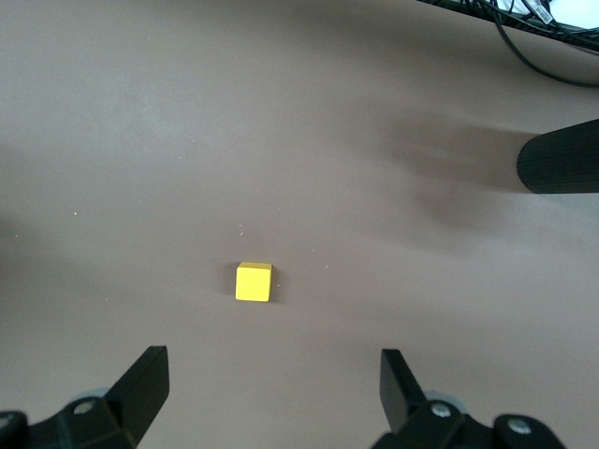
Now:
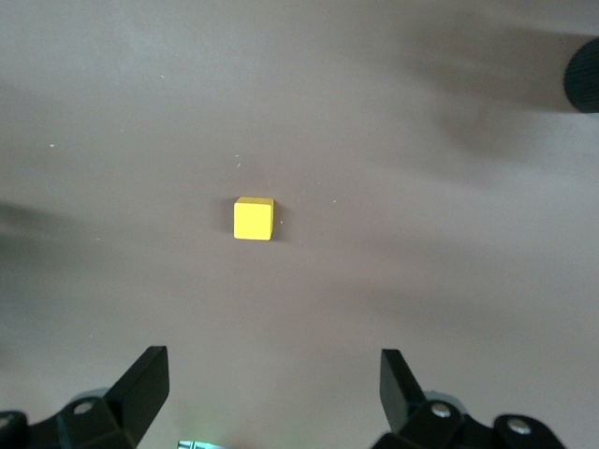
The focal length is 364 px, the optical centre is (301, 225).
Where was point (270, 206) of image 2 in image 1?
[268, 270]
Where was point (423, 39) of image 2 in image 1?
[399, 133]
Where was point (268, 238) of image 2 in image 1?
[266, 299]
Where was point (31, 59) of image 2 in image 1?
[69, 142]
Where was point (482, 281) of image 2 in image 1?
[463, 342]
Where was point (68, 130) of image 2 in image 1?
[92, 200]
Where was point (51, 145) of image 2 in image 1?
[76, 213]
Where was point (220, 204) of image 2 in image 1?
[223, 268]
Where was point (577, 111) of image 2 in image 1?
[530, 192]
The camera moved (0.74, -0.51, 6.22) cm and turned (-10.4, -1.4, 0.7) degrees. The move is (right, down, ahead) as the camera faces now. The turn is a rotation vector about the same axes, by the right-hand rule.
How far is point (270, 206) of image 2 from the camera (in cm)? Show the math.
Same point in image 1: (268, 270)
Lens distortion: small
With the camera's turn undone = (268, 270) rotated by (10.4, 1.4, -0.7) degrees = (277, 204)
Shift in x = 277 - 270 = 7 px, too small to triangulate
Estimated depth ≈ 48.3 cm
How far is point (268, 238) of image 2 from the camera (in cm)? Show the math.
Same point in image 1: (266, 299)
Lens distortion: small
With the camera's turn undone = (266, 299) rotated by (10.4, 1.4, -0.7) degrees = (276, 232)
Shift in x = 276 - 268 = 8 px, too small to triangulate
Estimated depth ≈ 49.0 cm
